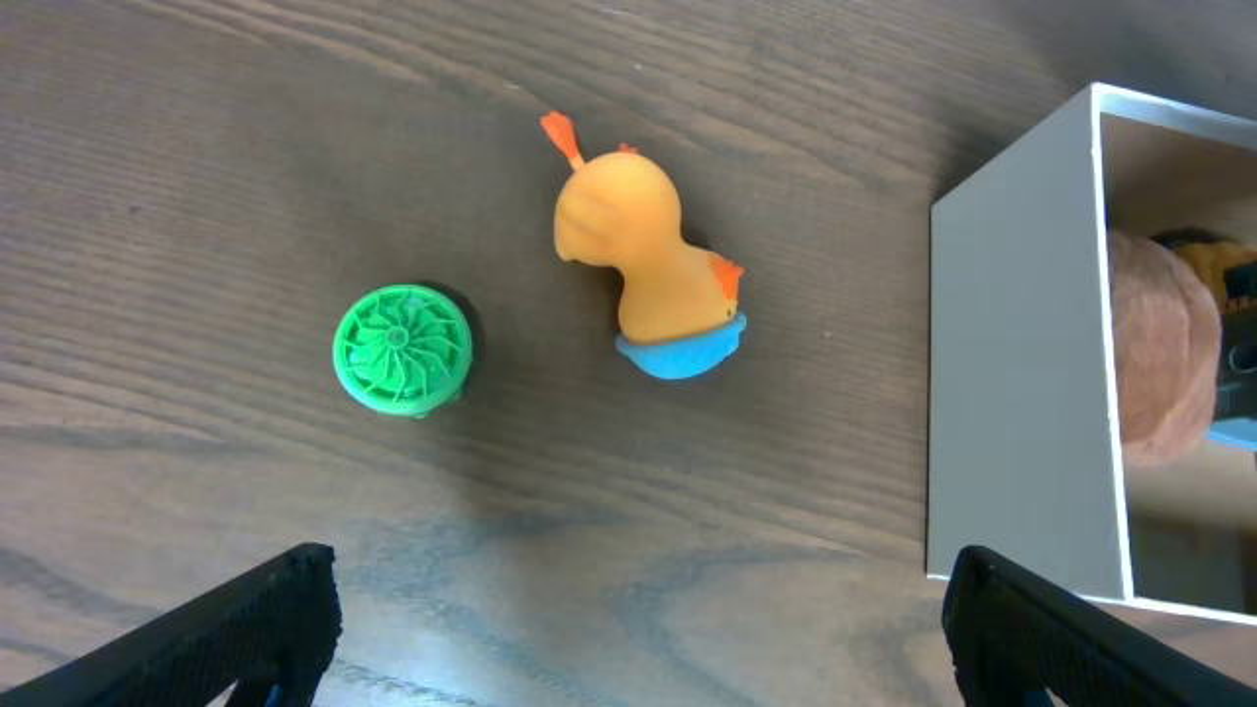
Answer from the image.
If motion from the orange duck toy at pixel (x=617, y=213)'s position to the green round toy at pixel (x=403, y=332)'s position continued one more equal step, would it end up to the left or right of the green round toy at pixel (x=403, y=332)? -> left
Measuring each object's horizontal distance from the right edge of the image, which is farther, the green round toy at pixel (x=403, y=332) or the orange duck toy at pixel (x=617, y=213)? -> the green round toy
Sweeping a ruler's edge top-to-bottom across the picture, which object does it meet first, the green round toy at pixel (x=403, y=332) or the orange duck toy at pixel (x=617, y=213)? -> the orange duck toy
